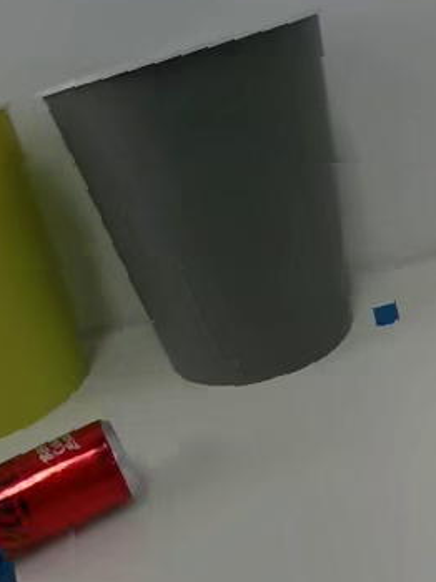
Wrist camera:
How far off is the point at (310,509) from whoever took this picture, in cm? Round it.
Around 34 centimetres.
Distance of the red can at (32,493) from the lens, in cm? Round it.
Somewhere near 35 centimetres.
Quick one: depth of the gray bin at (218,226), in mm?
I'd estimate 433 millimetres.
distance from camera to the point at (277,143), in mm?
The camera is 423 millimetres from the point at (277,143).
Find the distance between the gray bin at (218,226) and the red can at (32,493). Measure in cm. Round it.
20 centimetres or so.
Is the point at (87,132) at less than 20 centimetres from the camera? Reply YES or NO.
NO.
